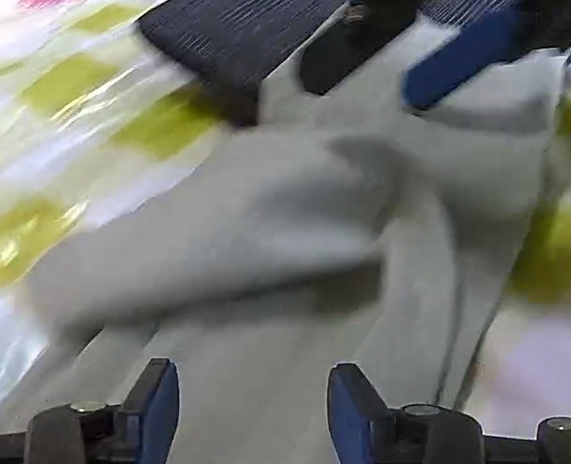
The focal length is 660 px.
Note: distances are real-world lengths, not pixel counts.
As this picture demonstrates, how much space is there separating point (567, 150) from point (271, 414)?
175 millimetres

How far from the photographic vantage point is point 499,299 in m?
0.206

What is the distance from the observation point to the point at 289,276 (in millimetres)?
225

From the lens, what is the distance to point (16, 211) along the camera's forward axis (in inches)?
13.53

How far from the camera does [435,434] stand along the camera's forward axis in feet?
0.305

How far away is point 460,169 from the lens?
246 mm

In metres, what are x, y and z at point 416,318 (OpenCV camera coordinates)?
(0.040, 0.026, 0.196)

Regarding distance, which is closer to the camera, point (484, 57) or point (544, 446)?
point (544, 446)

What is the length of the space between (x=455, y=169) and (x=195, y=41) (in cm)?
18.6

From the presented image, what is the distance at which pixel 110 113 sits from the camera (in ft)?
1.330

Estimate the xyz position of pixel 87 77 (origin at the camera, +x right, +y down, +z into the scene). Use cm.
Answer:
(-14.1, -11.1, 45.2)

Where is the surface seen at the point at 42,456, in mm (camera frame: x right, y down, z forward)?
(-33, 31, 83)

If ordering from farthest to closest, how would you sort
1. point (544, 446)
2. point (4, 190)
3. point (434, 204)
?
point (4, 190)
point (434, 204)
point (544, 446)

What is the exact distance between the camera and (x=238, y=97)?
347 mm

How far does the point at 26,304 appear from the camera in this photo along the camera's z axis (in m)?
0.282

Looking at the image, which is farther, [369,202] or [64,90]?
[64,90]

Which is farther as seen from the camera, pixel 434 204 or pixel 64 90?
pixel 64 90

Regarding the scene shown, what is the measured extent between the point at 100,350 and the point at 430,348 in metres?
0.117

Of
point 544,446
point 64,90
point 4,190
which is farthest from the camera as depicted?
point 64,90

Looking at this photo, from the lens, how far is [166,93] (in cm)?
41.0

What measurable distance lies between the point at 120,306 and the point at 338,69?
0.373 ft

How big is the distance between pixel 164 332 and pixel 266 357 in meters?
0.038

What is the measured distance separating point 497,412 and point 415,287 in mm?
49
